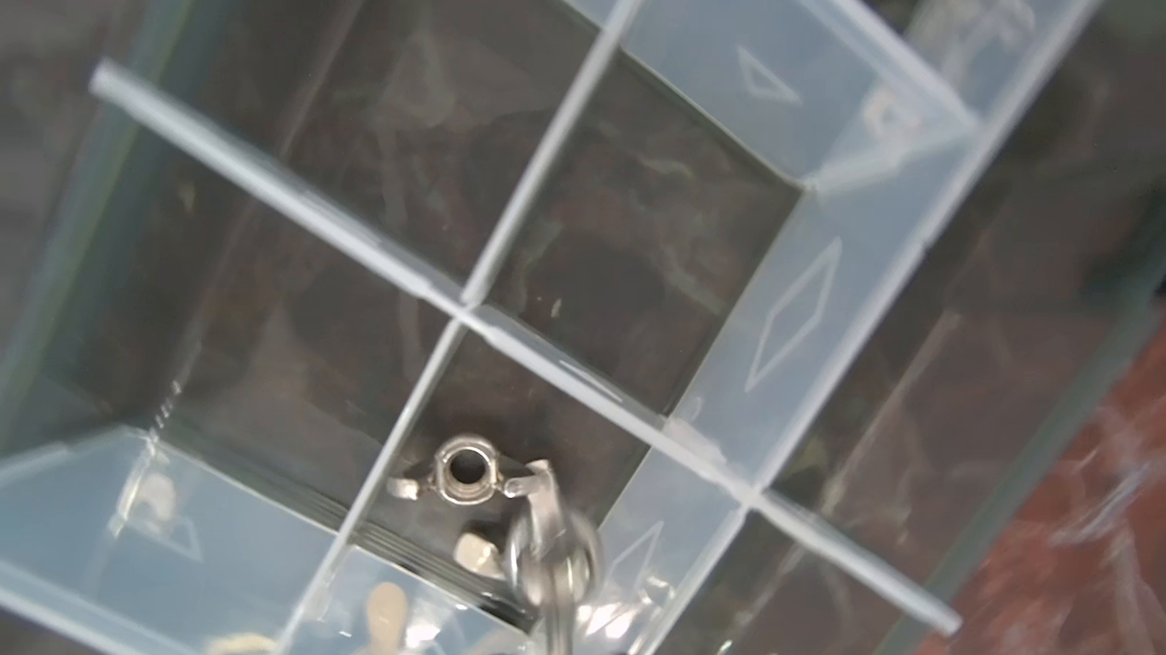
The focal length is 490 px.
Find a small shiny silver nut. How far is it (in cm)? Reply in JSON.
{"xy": [466, 458], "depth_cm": 14.2}
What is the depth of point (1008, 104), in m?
0.08
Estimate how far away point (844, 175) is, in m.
0.12
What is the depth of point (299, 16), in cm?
12.0
